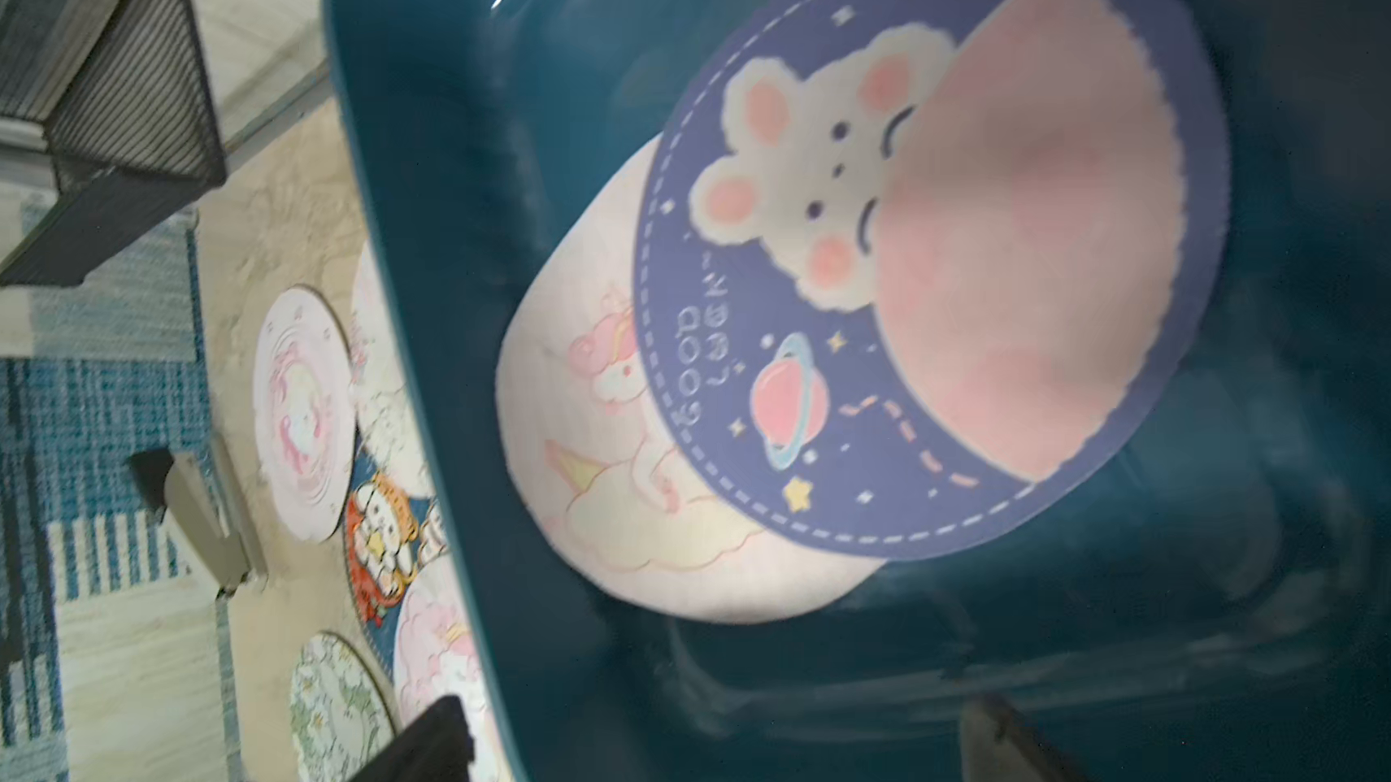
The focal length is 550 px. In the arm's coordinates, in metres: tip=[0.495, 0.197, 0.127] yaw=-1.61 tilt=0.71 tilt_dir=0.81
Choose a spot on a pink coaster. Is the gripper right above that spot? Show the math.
Pink coaster: pixel (588, 463)
Going straight down, the gripper lands at: (884, 586)
Error right in the image ≈ -0.116 m
Error up in the image ≈ 0.033 m
Image right, in the arm's axes = (cos(yaw), sin(yaw)) = (cos(-1.61), sin(-1.61)) = (-0.039, -0.999)
Image up, in the arm's axes = (-sin(yaw), cos(yaw)) = (0.999, -0.039)
Move = error right × image right + error up × image up = -0.116 × (-0.039, -0.999) + 0.033 × (0.999, -0.039) = (0.037, 0.115) m
New position = tip + move = (0.495, 0.197) + (0.037, 0.115) = (0.532, 0.312) m
Distance to move = √(0.037² + 0.115²) = 0.121 m
Lined up (within 0.02 m)? 0.121 ≥ 0.02, so no
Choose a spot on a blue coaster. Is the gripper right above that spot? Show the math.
Blue coaster: pixel (918, 262)
Going straight down, the gripper lands at: (884, 586)
Error right in the image ≈ 0.012 m
Error up in the image ≈ 0.094 m
Image right, in the arm's axes = (cos(yaw), sin(yaw)) = (cos(-1.61), sin(-1.61)) = (-0.039, -0.999)
Image up, in the arm's axes = (-sin(yaw), cos(yaw)) = (0.999, -0.039)
Move = error right × image right + error up × image up = 0.012 × (-0.039, -0.999) + 0.094 × (0.999, -0.039) = (0.093, -0.016) m
New position = tip + move = (0.495, 0.197) + (0.093, -0.016) = (0.588, 0.181) m
Distance to move = √(0.093² + (-0.016)²) = 0.094 m
Lined up (within 0.02 m)? 0.094 ≥ 0.02, so no
